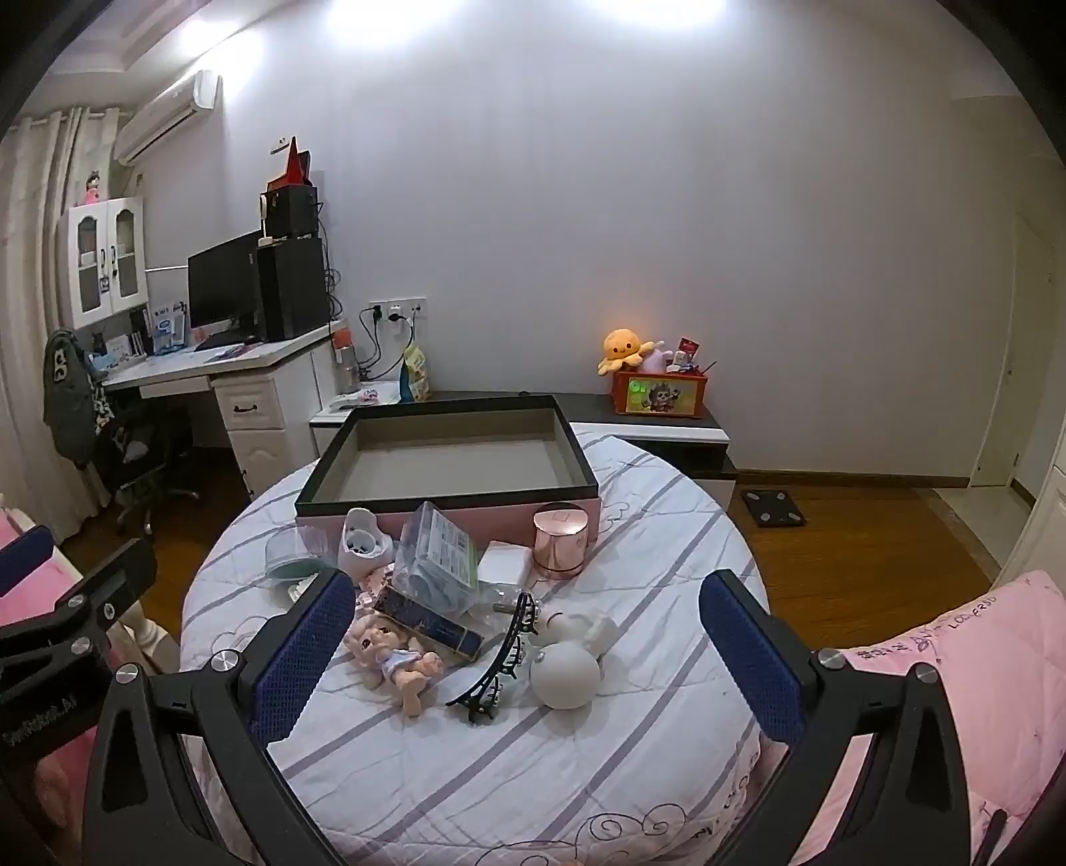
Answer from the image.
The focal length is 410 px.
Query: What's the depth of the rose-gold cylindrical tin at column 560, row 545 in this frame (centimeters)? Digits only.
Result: 32.5
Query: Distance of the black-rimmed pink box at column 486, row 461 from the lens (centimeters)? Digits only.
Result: 51.0
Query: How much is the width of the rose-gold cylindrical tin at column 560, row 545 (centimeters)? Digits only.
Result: 4.2
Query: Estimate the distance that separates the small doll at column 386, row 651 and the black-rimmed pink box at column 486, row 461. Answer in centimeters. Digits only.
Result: 30.4
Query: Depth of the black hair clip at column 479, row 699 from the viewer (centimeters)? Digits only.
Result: 22.7
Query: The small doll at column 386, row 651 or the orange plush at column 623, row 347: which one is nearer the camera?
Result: small doll
